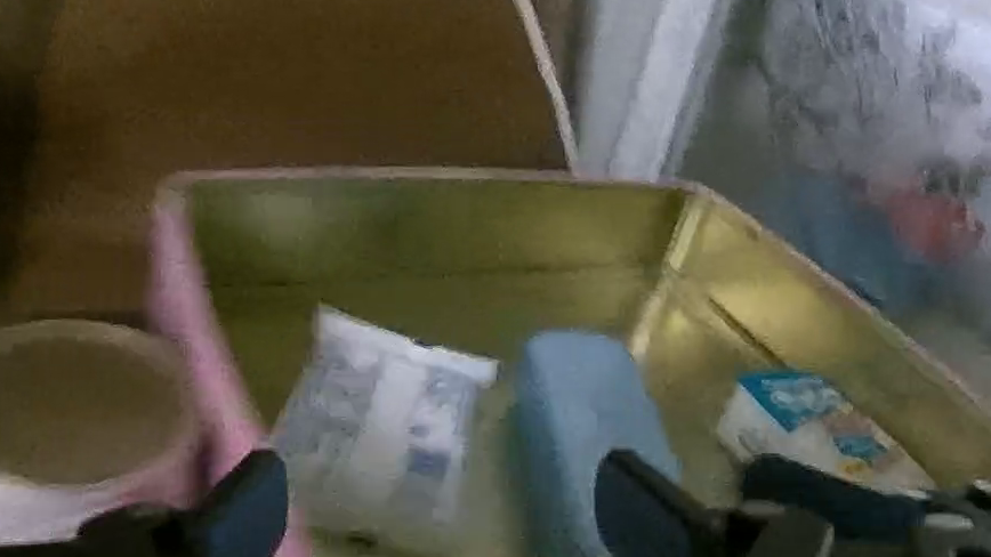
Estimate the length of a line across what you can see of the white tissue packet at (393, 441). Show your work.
Actual size: about 6.9 cm
Edge pixels: (284, 408), (467, 465)
Size in the image = sqrt((467 - 284)^2 + (465 - 408)^2) = 192 px
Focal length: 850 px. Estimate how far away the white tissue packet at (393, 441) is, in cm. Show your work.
Distance from the camera = focal length * actual size / size in the image = 850 * 6.9 / 192 = 30.5 cm
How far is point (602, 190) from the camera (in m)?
0.421
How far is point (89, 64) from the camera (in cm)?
36.4
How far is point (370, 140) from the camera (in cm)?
46.4
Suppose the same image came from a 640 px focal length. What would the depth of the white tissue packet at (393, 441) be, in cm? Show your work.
Distance from the camera = focal length * actual size / size in the image = 640 * 6.9 / 192 = 23.0 cm
